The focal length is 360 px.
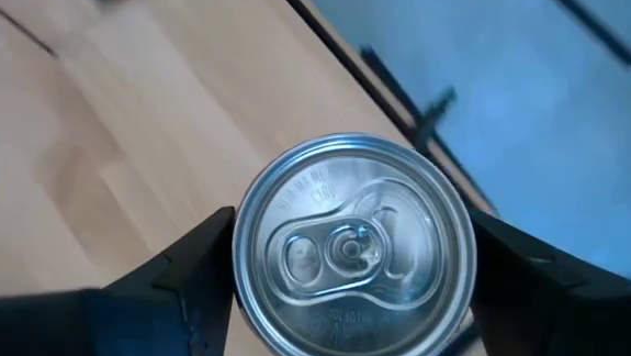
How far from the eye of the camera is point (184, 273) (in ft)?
0.236

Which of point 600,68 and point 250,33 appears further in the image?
point 600,68

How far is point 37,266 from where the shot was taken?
312mm

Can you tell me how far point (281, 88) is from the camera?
0.307 m

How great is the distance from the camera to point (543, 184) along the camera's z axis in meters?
1.071

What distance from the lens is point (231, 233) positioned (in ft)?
0.306

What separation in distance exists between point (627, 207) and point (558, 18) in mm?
637

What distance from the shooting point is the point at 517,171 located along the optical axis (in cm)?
107.4

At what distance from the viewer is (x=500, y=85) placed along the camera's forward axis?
3.664 feet

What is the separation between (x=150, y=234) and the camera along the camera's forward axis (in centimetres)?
32.2

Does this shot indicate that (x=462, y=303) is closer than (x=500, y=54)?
Yes

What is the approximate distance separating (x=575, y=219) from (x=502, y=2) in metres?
0.729

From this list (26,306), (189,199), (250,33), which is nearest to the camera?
(26,306)

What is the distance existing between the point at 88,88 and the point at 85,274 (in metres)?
0.163

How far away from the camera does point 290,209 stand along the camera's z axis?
0.264 ft

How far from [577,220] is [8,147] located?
51.10 inches

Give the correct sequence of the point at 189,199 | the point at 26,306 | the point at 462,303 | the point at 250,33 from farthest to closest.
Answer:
the point at 250,33
the point at 189,199
the point at 462,303
the point at 26,306

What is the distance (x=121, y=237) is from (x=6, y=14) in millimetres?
266

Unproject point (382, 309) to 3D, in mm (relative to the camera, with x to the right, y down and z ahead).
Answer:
(14, 27, 74)

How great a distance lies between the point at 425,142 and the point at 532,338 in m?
0.261

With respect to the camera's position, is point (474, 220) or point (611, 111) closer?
point (474, 220)

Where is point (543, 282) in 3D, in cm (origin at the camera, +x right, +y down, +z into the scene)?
(4.2, 1.9, 6.6)

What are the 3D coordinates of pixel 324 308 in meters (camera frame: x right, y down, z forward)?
(0.002, 0.027, 0.075)
